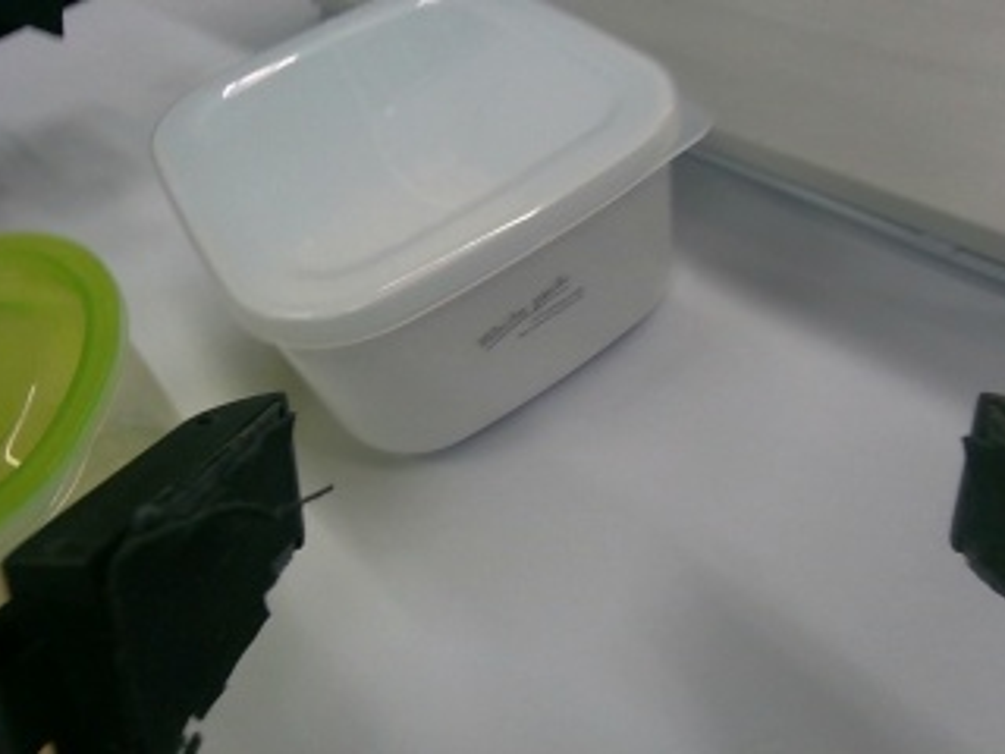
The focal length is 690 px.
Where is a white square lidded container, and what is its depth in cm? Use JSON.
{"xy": [434, 202], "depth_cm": 15.1}
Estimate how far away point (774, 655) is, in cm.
14.3
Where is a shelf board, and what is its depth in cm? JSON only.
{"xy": [1000, 142], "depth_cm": 19.8}
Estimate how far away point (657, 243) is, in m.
0.18
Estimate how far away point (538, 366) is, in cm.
18.0
